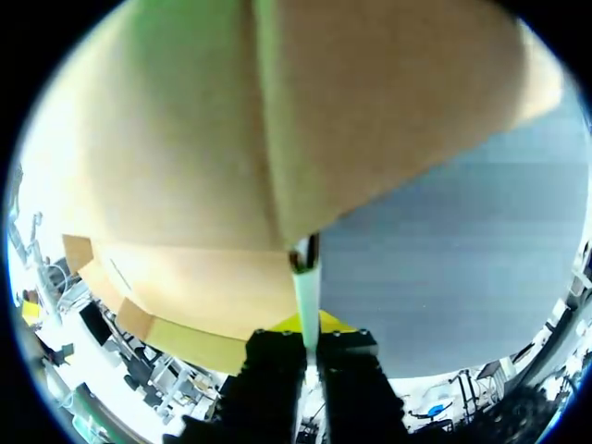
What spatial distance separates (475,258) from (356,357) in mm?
153

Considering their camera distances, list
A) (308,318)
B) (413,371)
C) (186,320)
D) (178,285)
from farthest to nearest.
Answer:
(413,371) → (186,320) → (178,285) → (308,318)

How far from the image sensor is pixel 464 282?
140mm

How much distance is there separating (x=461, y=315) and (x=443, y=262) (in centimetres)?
8.4

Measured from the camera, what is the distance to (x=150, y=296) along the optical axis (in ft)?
0.449

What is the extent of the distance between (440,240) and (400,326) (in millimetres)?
98

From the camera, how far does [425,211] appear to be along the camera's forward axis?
0.128 m

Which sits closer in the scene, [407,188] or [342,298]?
[407,188]

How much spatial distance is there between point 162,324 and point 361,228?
0.753ft

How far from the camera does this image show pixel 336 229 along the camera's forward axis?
5.83 inches

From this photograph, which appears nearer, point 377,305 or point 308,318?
point 308,318

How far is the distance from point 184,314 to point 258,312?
0.278 ft

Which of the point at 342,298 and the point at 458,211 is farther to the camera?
the point at 342,298

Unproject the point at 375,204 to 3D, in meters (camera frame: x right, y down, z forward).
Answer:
(0.048, -0.024, 0.136)

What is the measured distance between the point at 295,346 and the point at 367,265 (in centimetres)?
10.2

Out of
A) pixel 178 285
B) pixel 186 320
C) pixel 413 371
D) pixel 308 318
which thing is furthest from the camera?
pixel 413 371

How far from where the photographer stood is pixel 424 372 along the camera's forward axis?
197 millimetres

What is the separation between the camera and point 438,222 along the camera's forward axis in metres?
0.128

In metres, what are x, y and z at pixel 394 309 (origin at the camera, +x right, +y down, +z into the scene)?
(0.081, 0.069, 0.164)

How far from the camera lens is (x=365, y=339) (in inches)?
2.87

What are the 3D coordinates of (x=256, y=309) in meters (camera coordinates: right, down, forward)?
(-0.035, 0.048, 0.120)

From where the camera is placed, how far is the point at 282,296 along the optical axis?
10.9 cm

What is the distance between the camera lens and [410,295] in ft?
0.510
